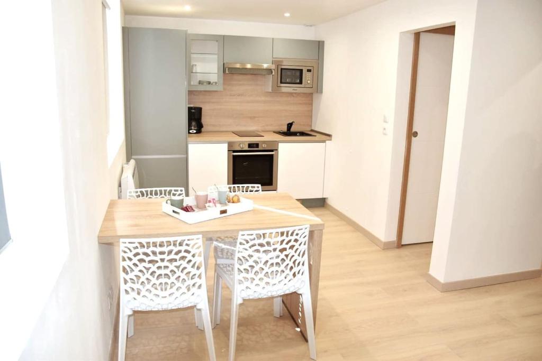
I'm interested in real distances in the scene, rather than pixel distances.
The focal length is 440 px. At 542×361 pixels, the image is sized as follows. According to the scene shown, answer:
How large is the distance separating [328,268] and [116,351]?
1962 millimetres

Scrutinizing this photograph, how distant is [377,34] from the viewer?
14.3 feet

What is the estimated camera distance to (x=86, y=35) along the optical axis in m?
2.13

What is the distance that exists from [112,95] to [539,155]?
379 cm

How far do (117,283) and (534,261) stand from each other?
11.4ft

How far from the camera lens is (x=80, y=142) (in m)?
1.92

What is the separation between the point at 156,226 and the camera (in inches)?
97.3

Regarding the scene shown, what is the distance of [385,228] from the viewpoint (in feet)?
14.4

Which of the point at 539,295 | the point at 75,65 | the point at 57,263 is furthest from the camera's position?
the point at 539,295

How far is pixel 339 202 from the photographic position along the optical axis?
5.40 metres

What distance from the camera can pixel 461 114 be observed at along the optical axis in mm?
3264

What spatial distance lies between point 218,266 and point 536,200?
2.74m

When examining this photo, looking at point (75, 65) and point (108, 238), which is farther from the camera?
point (108, 238)

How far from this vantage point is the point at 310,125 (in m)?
6.25

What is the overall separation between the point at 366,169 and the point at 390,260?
105 cm

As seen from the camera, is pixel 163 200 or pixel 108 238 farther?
pixel 163 200

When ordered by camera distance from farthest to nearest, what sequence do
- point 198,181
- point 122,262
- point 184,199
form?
1. point 198,181
2. point 184,199
3. point 122,262

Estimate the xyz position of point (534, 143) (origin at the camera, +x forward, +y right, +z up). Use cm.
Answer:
(351, 212, 30)

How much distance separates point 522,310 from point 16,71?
356cm

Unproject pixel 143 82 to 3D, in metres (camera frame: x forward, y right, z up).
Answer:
(4.75, -1.39, 1.07)

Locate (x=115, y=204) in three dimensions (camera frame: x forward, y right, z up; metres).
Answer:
(2.93, -1.04, -0.16)

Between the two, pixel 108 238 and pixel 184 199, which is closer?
pixel 108 238

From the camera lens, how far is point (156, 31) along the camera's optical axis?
4.71 m
